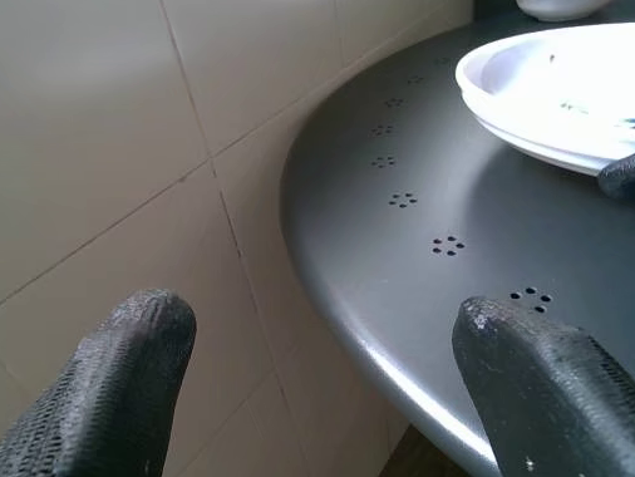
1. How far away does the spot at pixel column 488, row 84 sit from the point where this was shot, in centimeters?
~36 centimeters
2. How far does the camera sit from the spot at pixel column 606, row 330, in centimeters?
~21 centimeters
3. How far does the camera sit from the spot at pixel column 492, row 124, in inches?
~12 inches
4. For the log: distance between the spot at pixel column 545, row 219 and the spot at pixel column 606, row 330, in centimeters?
~8 centimeters
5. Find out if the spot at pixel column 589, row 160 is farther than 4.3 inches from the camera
yes
